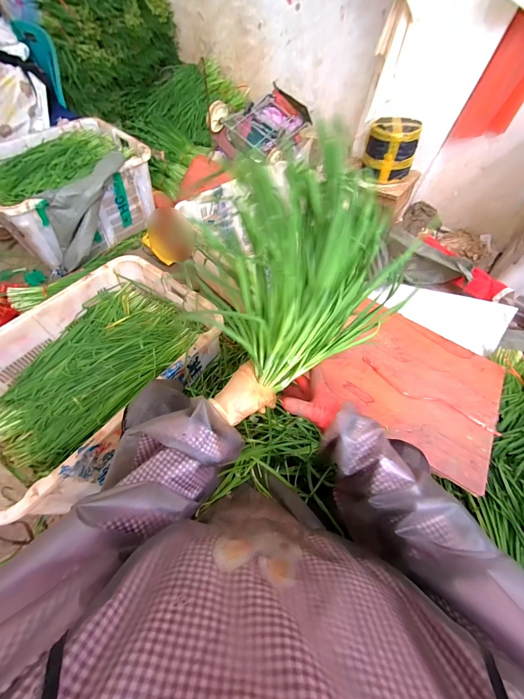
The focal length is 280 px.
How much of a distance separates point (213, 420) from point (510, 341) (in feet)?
4.824

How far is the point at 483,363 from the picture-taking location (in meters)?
0.787

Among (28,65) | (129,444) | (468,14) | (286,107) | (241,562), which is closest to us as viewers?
(241,562)

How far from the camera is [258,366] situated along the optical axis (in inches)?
16.82

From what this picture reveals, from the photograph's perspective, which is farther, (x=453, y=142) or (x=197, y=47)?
(x=197, y=47)

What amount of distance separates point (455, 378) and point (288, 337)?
0.587m

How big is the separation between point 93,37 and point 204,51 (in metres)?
0.673

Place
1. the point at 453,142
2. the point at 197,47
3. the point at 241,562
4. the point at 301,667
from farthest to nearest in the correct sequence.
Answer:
the point at 197,47 → the point at 453,142 → the point at 241,562 → the point at 301,667

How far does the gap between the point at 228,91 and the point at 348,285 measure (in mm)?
2105

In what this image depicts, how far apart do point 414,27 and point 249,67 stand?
3.697 ft

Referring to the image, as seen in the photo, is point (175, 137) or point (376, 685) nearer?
point (376, 685)

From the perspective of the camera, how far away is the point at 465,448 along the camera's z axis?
0.665 meters

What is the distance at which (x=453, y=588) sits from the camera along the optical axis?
27.6cm

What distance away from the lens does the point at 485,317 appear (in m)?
1.206

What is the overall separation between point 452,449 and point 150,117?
2.333 meters

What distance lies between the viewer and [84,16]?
1.543 metres

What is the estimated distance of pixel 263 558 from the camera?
279mm

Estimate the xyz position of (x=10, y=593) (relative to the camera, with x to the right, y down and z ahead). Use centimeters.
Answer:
(-20.0, 19.4, 22.6)

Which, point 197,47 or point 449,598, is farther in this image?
point 197,47

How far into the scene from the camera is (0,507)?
1.840 ft

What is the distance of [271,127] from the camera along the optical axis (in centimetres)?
158.1

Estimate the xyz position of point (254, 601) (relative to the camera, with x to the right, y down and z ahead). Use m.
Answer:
(-0.006, 0.200, 0.226)

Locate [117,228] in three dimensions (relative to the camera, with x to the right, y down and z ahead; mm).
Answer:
(-704, -588, 1381)
